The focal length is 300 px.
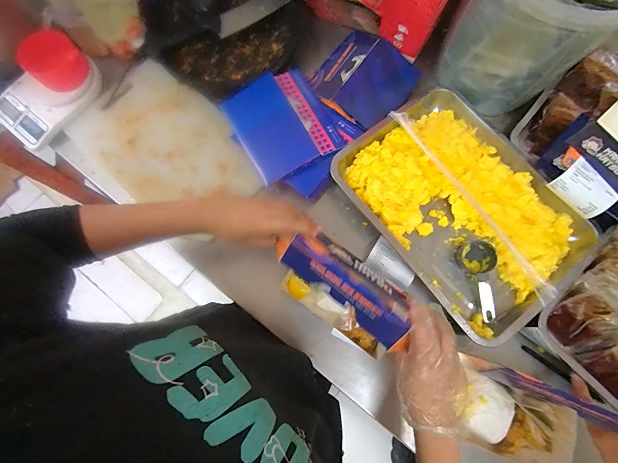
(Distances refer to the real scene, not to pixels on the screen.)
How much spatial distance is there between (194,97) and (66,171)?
1.558 feet

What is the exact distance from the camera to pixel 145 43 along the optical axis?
608 mm

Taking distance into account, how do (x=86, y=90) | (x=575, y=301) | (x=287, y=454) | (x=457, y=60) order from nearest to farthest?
(x=287, y=454) < (x=575, y=301) < (x=457, y=60) < (x=86, y=90)

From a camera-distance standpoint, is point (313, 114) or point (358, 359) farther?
point (313, 114)

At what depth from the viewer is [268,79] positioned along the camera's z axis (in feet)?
1.820

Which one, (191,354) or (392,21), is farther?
(392,21)

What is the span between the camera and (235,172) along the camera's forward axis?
57.7cm

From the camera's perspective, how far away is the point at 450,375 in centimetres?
35.2

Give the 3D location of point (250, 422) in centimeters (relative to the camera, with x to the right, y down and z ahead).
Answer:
(-4.7, 15.3, 24.5)

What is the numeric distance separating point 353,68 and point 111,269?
1.319 metres

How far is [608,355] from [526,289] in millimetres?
139

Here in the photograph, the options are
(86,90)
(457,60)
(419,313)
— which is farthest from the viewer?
(86,90)

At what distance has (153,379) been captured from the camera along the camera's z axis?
0.223 m

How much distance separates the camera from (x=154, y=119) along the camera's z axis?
58.7 cm

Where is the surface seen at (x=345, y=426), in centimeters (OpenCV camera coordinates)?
(16.1, 85.7, 133.8)

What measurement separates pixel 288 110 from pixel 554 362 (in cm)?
60.6

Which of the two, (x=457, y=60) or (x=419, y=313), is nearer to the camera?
(x=419, y=313)

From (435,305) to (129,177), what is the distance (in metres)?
0.557

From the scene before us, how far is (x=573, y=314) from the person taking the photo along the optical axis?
1.558 feet

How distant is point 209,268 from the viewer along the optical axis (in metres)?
0.566

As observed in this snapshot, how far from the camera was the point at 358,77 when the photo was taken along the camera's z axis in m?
0.582

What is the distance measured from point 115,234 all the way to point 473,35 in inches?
23.26

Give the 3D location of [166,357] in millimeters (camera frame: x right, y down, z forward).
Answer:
(-112, 99, 240)
